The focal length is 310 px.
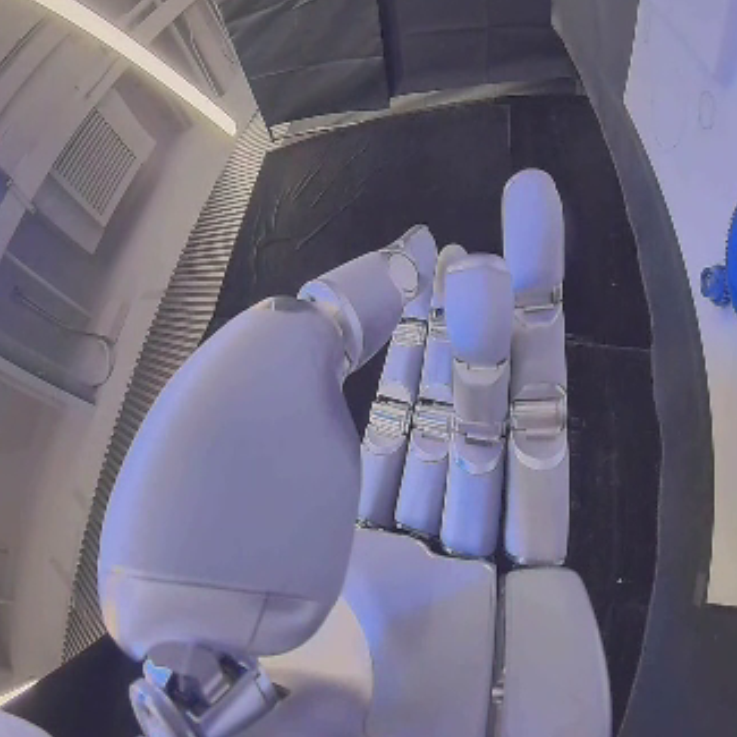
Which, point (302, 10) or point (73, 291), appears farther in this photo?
point (73, 291)

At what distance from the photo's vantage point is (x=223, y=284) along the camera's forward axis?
3.381 feet

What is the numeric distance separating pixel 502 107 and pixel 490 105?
0.041 metres

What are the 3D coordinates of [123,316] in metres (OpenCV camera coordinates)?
(-1.244, -0.204, 1.259)

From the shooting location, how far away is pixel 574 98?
0.799 metres

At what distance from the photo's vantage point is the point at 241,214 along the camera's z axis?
115.8 centimetres

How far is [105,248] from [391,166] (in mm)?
1552

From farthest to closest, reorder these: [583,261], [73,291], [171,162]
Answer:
1. [171,162]
2. [73,291]
3. [583,261]

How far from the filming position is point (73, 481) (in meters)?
1.012

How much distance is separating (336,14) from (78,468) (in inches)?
73.11

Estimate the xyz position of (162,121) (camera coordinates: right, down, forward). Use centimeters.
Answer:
(-125.8, -123.5, 140.3)

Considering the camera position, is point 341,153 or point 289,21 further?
point 341,153

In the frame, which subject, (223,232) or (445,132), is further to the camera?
(223,232)

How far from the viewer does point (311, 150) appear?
43.62 inches

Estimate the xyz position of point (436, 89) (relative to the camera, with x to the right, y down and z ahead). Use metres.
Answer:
(0.261, -0.785, 0.919)

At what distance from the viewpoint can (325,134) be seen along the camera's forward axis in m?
1.115

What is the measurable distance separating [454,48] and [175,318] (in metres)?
1.331

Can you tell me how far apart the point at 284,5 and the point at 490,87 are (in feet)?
2.487

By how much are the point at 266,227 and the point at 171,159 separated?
3.676ft

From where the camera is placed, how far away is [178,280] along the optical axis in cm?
119.6

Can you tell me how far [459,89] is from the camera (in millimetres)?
960

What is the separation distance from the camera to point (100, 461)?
1083 millimetres

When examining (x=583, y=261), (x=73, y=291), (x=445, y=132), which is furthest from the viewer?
(x=73, y=291)
